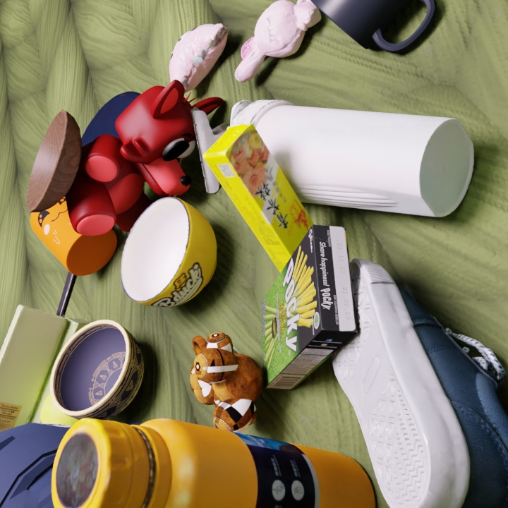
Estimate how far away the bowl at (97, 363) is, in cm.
72.5
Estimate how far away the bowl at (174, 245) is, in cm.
69.3
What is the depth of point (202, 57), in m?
0.790
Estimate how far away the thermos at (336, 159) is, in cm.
55.0
